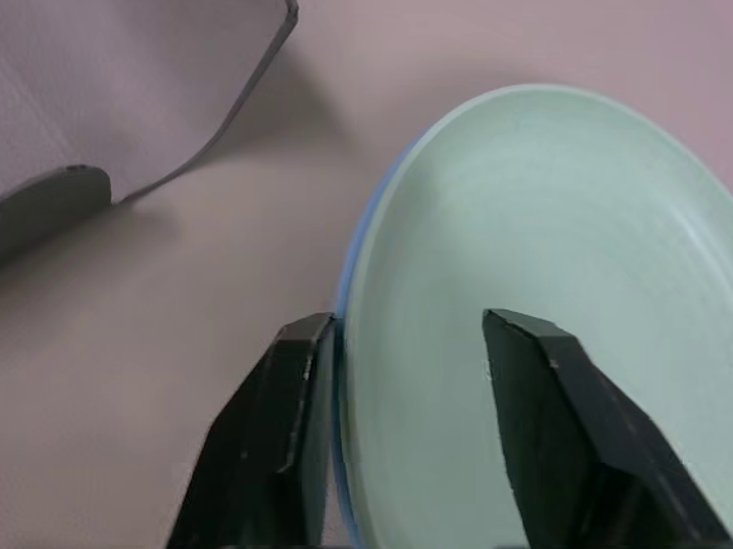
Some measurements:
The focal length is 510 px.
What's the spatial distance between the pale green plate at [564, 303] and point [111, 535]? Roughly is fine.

14 cm

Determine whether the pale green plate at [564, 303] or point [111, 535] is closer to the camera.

point [111, 535]

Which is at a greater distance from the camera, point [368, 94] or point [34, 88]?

point [368, 94]

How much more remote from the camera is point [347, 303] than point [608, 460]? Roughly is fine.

6 cm

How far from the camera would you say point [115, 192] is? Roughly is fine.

12 cm

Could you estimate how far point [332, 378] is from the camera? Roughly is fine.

9 cm

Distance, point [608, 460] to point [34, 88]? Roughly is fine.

14 cm

